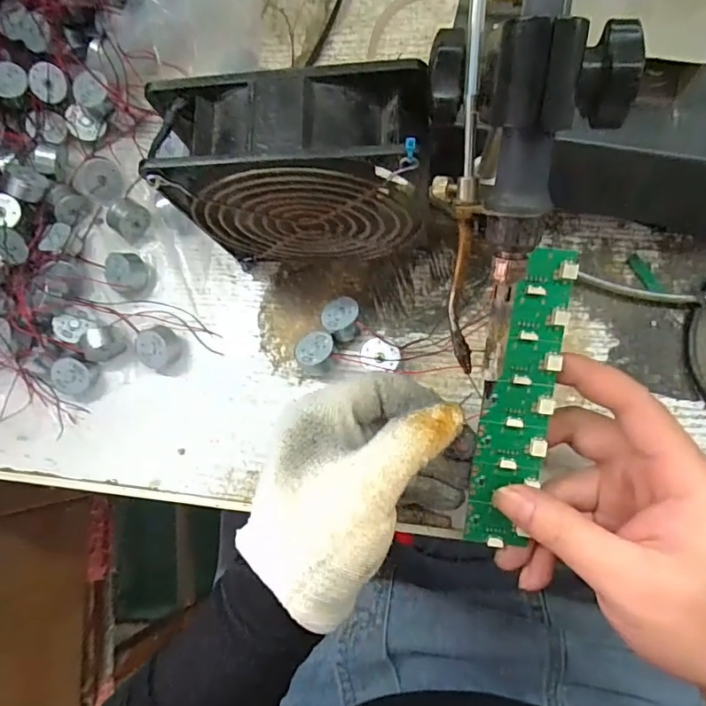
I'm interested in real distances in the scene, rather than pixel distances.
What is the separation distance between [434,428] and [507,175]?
0.334 ft

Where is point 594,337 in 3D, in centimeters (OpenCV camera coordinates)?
(13.8, -0.9, 28.9)

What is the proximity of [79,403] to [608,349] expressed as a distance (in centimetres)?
32.1

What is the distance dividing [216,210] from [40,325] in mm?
150

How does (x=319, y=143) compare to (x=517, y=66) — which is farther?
(x=319, y=143)

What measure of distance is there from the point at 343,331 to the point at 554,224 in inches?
5.58

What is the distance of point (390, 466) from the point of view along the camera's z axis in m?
0.204

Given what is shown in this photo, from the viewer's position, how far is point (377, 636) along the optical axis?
378 mm

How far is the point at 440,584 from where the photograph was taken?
40.6 cm

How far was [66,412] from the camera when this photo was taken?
320mm

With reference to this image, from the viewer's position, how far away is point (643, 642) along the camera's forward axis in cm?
20.0

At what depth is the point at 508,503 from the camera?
0.741 ft

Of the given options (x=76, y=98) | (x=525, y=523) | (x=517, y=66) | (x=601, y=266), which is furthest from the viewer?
(x=76, y=98)

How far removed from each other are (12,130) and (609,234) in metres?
0.394

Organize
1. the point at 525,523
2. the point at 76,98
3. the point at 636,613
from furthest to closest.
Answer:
the point at 76,98, the point at 525,523, the point at 636,613

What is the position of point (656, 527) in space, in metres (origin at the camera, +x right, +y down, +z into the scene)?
(0.123, 0.071, 0.205)

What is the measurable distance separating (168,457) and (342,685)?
22.6 centimetres

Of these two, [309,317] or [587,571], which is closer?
[587,571]

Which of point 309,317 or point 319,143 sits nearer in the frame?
point 319,143

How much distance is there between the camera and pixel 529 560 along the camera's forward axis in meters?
0.244

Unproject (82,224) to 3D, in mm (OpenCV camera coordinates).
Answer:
(-180, -85, 336)

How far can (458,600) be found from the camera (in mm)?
387

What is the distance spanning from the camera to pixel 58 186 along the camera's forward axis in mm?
330
